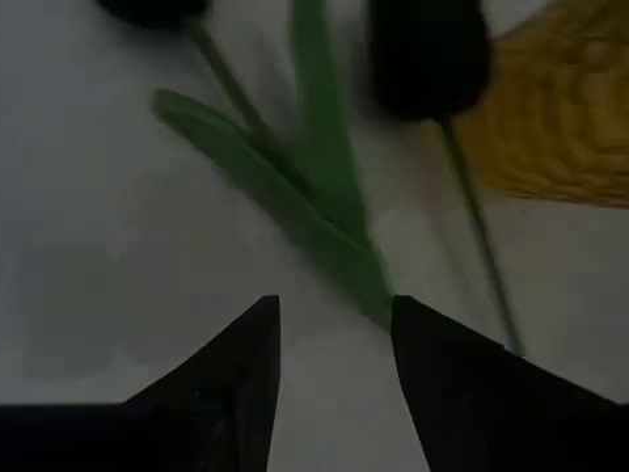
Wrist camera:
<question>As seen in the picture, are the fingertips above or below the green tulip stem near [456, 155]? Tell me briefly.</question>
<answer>In the picture, the fingertips are below the green tulip stem near [456, 155].</answer>
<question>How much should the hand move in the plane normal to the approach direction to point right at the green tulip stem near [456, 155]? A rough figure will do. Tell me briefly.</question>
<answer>Shift 40 millimeters right and 35 millimeters up.</answer>
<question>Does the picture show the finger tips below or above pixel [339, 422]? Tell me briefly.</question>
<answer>In the picture, the finger tips are above pixel [339, 422].</answer>
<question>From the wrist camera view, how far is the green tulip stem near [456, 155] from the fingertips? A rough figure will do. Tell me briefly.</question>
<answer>Around 67 millimeters, I'd say.</answer>
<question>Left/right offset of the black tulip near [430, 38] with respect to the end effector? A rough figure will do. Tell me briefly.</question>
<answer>It comes to 24 millimeters right.</answer>
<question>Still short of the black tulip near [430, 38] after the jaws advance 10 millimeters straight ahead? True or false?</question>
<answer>true</answer>
